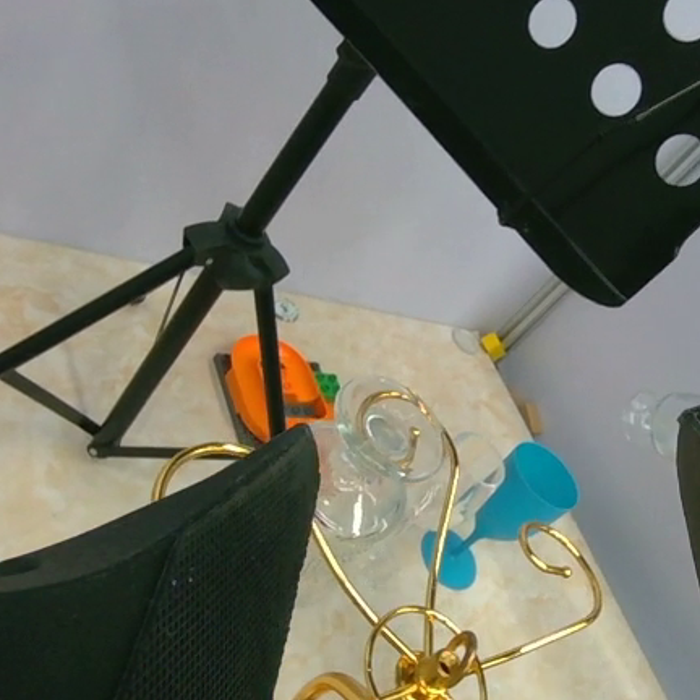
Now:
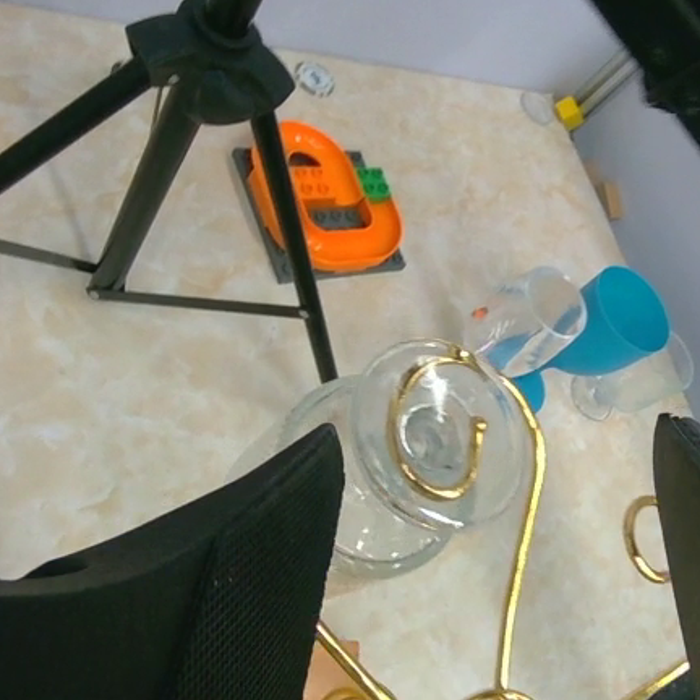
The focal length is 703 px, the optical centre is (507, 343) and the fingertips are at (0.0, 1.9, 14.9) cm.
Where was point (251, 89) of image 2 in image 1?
[262, 269]
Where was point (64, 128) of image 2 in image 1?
[100, 308]
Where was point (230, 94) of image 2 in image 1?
[249, 269]
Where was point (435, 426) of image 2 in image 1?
[385, 429]
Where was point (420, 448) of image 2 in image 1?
[378, 436]
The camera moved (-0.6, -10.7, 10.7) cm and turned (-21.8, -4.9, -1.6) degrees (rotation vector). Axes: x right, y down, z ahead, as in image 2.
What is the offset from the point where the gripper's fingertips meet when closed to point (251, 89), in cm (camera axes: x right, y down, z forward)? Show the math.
Same point in image 1: (262, 269)
Lens distortion: small
With the camera's turn undone = (262, 269) rotated by (21.8, 4.9, 1.6) degrees = (309, -29)
Disparity in y = -29 - 89 = -118 px
Pixels from centre = -29 - 343 = -372 px
Depth = (focal length * move down - pixels from centre * move ahead) / disparity = (703 * (-10.7) - (-372) * 10.7) / (-118) = (-7522.1 - (-3980.4)) / (-118) = -3541.7 / (-118) = 30.0 cm
Right of the camera = (x - centre x) * depth / focal length = (251 - 507) * 30.0 / 703 = -10.9 cm
Down from the camera = (y - centre y) * depth / focal length = (89 - 343) * 30.0 / 703 = -10.8 cm
Offset = (right, down, depth) - fingertips = (-10.9, -10.8, 30.0) - (0.0, 1.9, 14.9) = (-10.9, -12.7, 15.1) cm
Between the fingers? no
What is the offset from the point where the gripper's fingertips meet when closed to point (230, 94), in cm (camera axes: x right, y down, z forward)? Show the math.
Same point in image 1: (249, 269)
Lens distortion: small
With the camera's turn undone = (249, 269) rotated by (21.8, 4.9, 1.6) degrees = (295, -29)
Disparity in y = -29 - 94 = -123 px
Pixels from centre = -29 - 343 = -372 px
Depth = (focal length * move down - pixels from centre * move ahead) / disparity = (703 * (-10.7) - (-372) * 10.7) / (-123) = (-7522.1 - (-3980.4)) / (-123) = -3541.7 / (-123) = 28.8 cm
Right of the camera = (x - centre x) * depth / focal length = (230 - 507) * 28.8 / 703 = -11.3 cm
Down from the camera = (y - centre y) * depth / focal length = (94 - 343) * 28.8 / 703 = -10.2 cm
Offset = (right, down, depth) - fingertips = (-11.3, -10.2, 28.8) - (0.0, 1.9, 14.9) = (-11.3, -12.1, 13.9) cm
Between the fingers? no
